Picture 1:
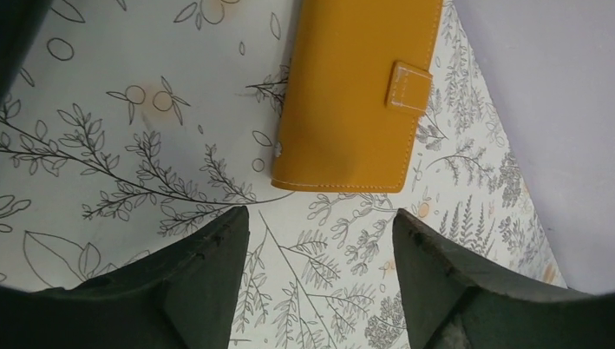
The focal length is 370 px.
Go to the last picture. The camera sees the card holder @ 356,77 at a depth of 16 cm.
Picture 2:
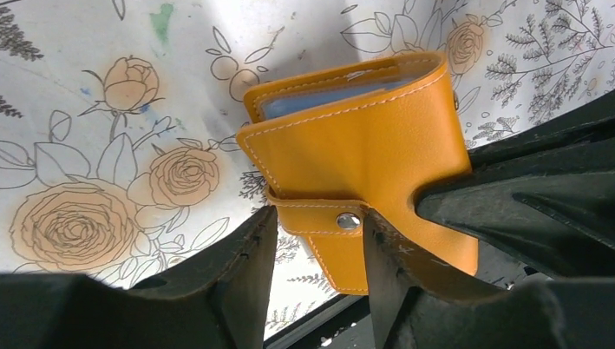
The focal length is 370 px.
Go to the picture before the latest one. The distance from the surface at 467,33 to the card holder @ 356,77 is 13 cm.
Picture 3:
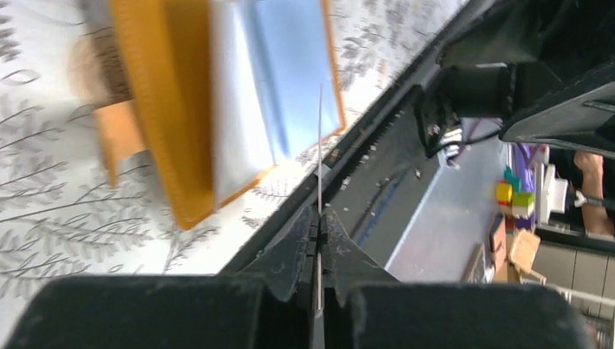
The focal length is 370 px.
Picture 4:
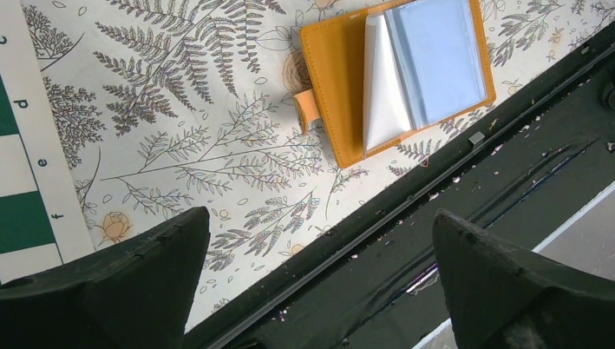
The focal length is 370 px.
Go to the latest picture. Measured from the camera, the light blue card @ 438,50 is 28 cm away.
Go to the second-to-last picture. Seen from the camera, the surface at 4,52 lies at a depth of 13 cm.
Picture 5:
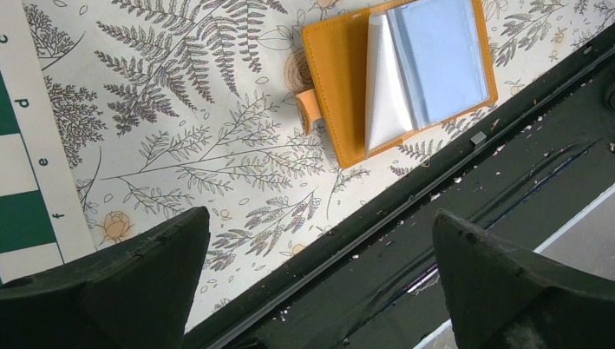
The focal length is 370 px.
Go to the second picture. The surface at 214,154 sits 15 cm from the camera.
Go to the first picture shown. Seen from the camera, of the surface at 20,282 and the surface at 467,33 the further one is the surface at 467,33.
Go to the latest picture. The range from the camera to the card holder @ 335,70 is 26 cm.
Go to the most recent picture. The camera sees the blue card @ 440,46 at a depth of 28 cm.
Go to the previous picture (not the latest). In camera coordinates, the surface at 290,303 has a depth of 31 cm.
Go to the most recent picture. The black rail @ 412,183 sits 32 cm from the camera.
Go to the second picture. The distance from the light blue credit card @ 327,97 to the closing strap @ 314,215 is 5 cm.
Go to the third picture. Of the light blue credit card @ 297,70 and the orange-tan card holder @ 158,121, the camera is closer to the orange-tan card holder.
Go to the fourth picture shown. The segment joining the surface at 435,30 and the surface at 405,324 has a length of 26 cm.
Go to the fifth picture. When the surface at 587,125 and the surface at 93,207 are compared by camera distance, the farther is the surface at 587,125.
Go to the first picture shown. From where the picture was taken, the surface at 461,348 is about 7 cm away.
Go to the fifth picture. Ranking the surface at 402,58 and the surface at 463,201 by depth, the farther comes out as the surface at 463,201.
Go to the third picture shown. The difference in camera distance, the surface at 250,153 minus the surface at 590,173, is -107 cm.
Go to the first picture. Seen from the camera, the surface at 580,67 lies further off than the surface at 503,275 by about 14 cm.
